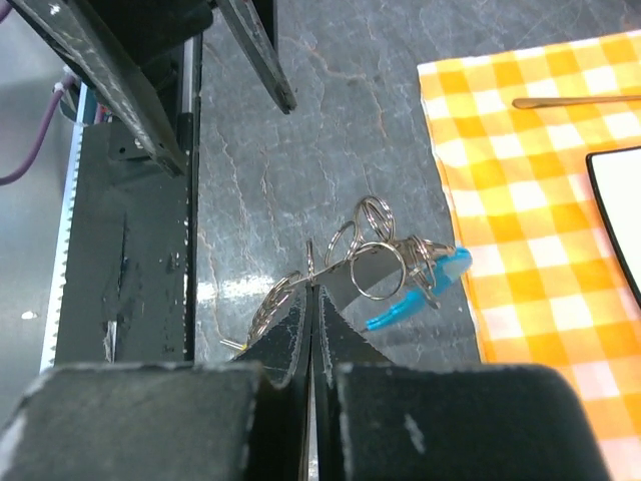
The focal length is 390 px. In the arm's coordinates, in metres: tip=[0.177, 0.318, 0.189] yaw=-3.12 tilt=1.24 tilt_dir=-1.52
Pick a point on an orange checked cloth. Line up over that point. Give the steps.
Orange checked cloth: pixel (551, 298)
Where the gripper would land: (333, 347)
Offset right in the picture ≈ 0.170 m
Offset up in the picture ≈ 0.031 m
Picture right, in the arm's axes = (cos(yaw), sin(yaw)) = (cos(-3.12), sin(-3.12)) = (-1.000, -0.022)
Picture up, in the arm's axes = (-sin(yaw), cos(yaw)) = (0.022, -1.000)
Move = offset right × picture right + offset up × picture up = 0.170 × (-1.000, -0.022) + 0.031 × (0.022, -1.000) = (-0.169, -0.035) m
New position = tip + move = (0.177, 0.318) + (-0.169, -0.035) = (0.008, 0.283) m
Distance to move = √((-0.169)² + (-0.035)²) = 0.173 m
Lined up before moving (within 0.02 m)? 0.173 ≥ 0.02, so no
